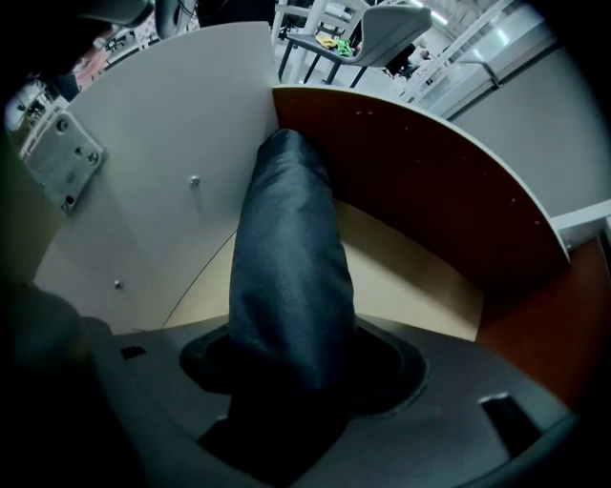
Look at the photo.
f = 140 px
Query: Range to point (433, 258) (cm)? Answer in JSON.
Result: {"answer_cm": 11.1}
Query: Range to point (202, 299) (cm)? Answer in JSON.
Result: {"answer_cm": 11.6}
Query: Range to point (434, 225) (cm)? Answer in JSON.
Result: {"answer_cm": 9.4}
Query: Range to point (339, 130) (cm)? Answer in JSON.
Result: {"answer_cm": 8.7}
